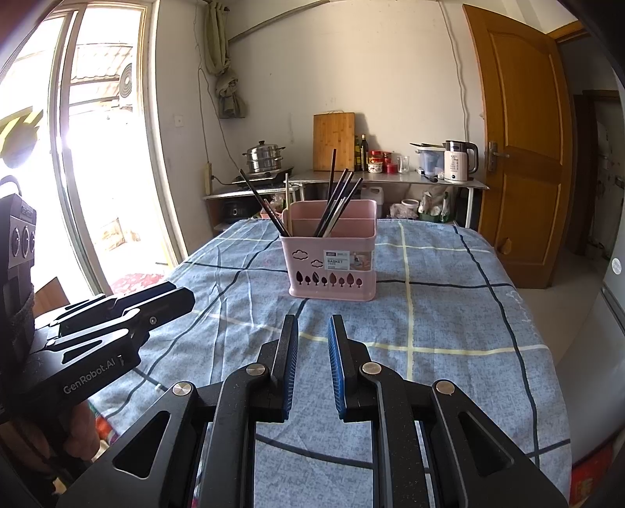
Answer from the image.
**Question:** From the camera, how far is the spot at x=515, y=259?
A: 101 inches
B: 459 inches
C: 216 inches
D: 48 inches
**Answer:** D

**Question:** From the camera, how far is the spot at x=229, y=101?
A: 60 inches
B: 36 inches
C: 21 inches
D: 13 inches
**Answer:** A

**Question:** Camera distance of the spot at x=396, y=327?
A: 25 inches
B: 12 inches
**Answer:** B

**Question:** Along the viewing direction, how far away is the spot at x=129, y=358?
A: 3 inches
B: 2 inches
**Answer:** A

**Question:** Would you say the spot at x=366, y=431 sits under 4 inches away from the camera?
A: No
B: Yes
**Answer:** A

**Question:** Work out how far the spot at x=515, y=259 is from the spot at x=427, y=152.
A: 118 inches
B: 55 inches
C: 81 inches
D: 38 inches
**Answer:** D

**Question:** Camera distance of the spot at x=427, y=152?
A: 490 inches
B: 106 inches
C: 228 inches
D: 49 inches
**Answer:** D

